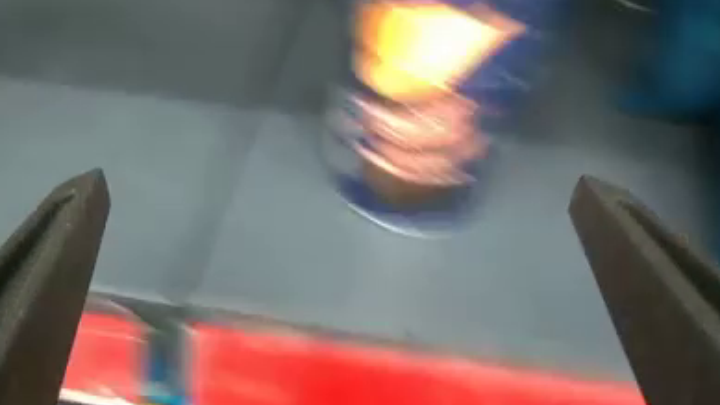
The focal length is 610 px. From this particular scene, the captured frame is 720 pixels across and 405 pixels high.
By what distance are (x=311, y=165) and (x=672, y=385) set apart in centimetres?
20.4

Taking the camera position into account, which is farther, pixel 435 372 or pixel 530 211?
pixel 530 211

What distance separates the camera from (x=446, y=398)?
220mm

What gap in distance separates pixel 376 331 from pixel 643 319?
0.423 feet

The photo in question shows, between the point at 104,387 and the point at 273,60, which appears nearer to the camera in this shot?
the point at 104,387

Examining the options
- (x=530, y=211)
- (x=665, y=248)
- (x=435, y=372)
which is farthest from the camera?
(x=530, y=211)

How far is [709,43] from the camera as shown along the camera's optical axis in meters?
0.284

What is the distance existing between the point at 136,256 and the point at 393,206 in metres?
0.106

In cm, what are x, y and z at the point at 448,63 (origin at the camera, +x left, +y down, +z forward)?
(-2.9, -4.7, 21.0)

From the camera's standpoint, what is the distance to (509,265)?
249mm

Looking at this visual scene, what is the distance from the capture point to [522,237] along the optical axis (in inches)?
10.26

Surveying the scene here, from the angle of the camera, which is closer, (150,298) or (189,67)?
(150,298)

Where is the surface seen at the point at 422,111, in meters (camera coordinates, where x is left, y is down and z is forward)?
(-0.022, -0.032, 0.220)

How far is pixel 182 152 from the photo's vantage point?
11.02 inches

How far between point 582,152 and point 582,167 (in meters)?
0.011

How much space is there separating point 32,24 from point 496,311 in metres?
0.302

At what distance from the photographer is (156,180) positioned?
0.266 meters

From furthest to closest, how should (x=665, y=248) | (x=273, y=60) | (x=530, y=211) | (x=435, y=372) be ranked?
(x=273, y=60), (x=530, y=211), (x=435, y=372), (x=665, y=248)

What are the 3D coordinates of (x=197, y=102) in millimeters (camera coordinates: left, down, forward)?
(85, -52, 306)

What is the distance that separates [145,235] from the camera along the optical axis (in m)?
0.243

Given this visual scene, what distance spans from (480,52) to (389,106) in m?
0.036

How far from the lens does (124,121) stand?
0.954 ft

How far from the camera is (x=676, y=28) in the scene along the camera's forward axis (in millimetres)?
296
